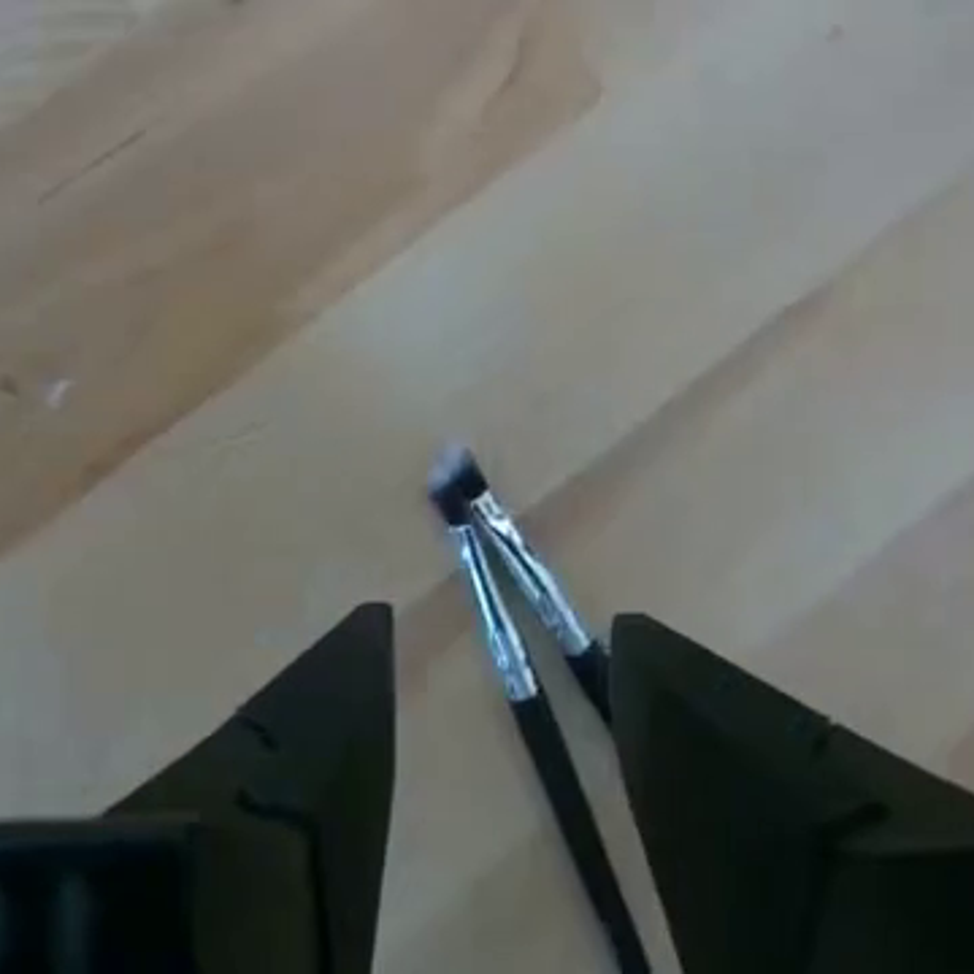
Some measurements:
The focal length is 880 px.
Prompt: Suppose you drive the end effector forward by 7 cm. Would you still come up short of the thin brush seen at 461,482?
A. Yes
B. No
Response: B

